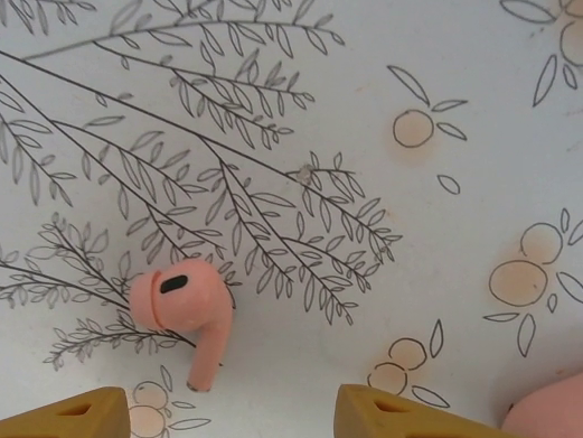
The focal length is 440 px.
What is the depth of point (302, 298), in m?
0.104
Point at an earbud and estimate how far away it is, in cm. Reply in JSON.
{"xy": [185, 298], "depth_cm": 9.6}
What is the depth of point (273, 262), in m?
0.102
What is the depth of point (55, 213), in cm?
10.2
